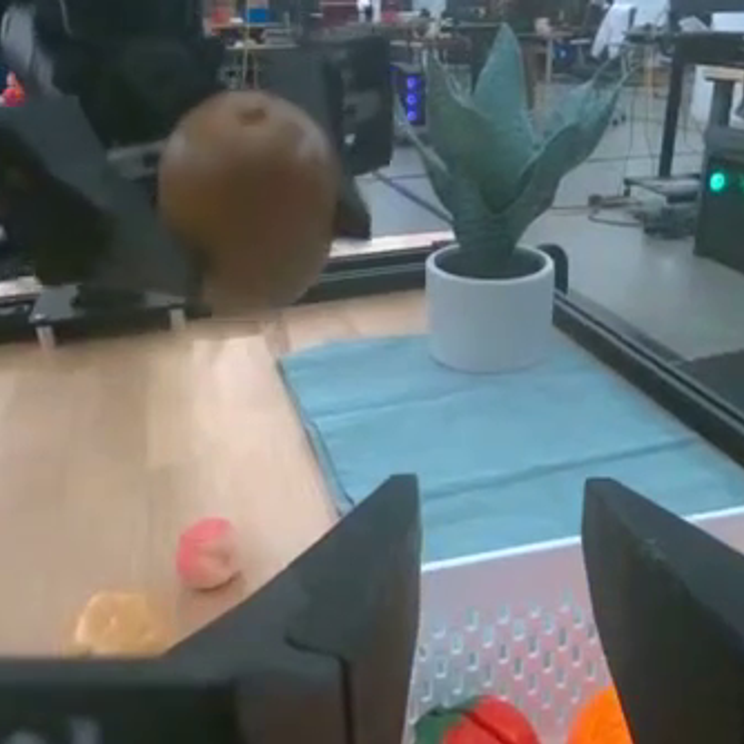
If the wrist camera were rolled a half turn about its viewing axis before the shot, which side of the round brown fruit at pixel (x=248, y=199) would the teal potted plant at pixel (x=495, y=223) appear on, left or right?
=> left
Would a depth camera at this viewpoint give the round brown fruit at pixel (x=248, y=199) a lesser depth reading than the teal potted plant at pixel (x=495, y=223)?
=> yes
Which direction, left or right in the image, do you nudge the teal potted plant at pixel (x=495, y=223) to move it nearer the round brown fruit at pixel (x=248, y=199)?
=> left
